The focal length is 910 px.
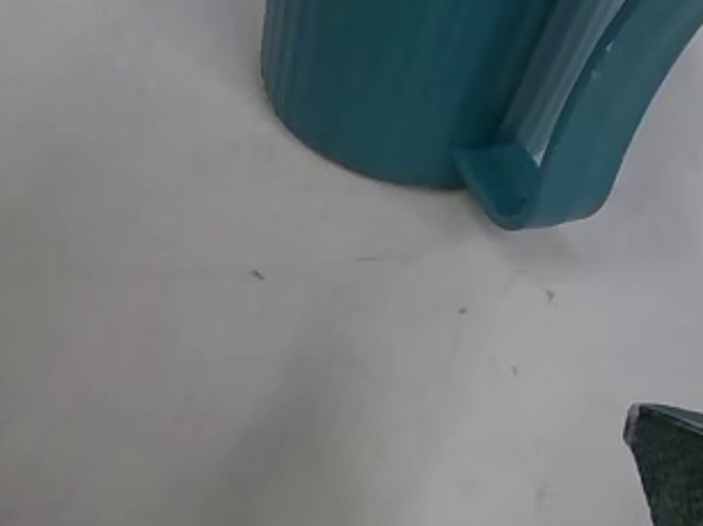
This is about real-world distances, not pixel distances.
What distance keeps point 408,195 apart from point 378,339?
0.038 metres

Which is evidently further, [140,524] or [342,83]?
[342,83]

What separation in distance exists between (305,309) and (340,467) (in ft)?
0.109

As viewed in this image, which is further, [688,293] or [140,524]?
[688,293]

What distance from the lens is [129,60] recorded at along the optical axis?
0.204 m

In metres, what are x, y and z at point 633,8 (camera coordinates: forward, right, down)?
(0.152, 0.043, -0.040)

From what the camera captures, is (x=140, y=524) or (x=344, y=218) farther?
(x=344, y=218)

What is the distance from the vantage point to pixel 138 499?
0.440 ft

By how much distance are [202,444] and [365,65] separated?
3.19 inches

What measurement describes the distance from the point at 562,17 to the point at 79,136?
0.096 metres

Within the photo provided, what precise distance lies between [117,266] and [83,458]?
41 millimetres

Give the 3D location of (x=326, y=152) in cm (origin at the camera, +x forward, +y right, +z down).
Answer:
(19.7, -0.6, -2.3)

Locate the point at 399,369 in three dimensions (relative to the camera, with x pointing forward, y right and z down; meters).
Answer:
(0.162, 0.008, 0.019)

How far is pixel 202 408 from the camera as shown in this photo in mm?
148

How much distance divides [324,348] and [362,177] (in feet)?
0.160

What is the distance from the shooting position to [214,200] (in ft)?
0.592

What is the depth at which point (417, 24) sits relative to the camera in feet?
0.561

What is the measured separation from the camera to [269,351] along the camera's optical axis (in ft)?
0.521

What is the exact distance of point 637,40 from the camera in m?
0.157

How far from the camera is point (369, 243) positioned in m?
0.181

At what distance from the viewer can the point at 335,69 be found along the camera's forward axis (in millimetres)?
184
